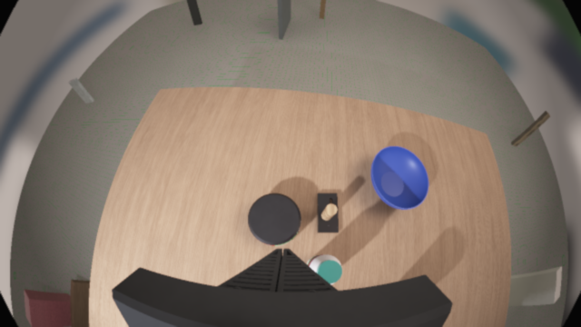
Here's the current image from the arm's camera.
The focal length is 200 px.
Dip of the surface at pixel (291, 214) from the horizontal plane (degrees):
0°
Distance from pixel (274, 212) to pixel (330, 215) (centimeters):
8.7 cm
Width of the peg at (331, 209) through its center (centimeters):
1.8 cm
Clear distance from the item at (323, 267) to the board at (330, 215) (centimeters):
3.8 cm
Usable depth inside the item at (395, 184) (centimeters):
4.1 cm
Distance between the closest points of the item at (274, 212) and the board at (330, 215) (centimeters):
3.0 cm
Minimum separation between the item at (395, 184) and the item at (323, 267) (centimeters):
12.9 cm
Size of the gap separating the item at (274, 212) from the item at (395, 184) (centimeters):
13.4 cm
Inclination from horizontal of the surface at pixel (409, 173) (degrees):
40°
